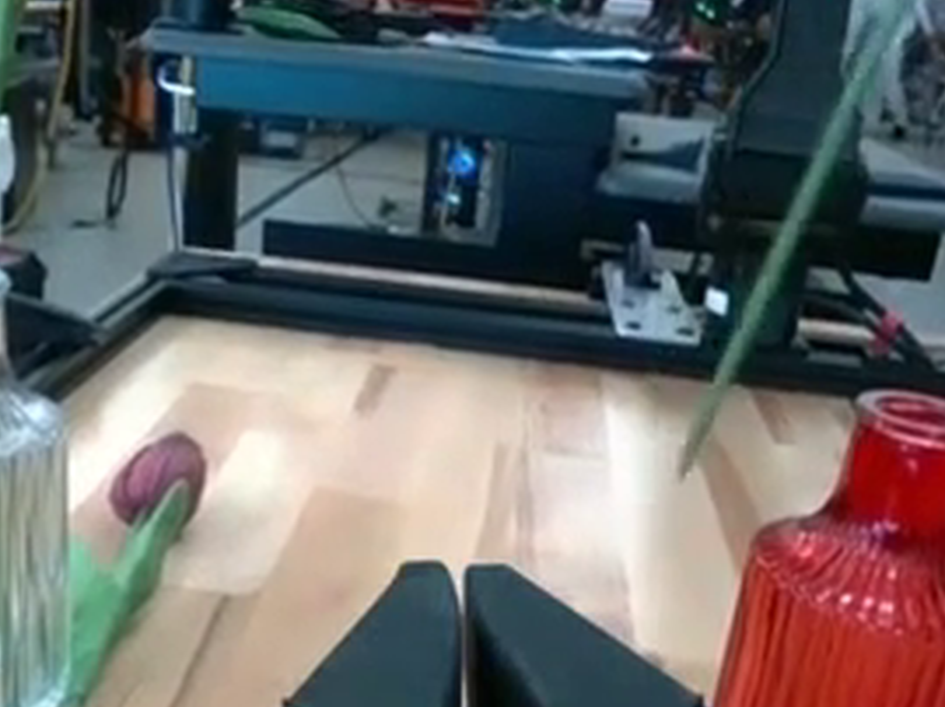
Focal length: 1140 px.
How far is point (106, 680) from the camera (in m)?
0.347
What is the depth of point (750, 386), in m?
0.679
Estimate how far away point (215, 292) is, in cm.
72.1
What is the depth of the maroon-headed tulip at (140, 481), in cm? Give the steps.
Physical span ≈ 3.9 cm
Edges: (107, 493), (203, 460)
Apparent span = √((203 − 107)² + (493 − 460)²) = 102 px
Distance = focal length × physical span / apparent span = 1140 × 3.9 / 102 = 43.6 cm
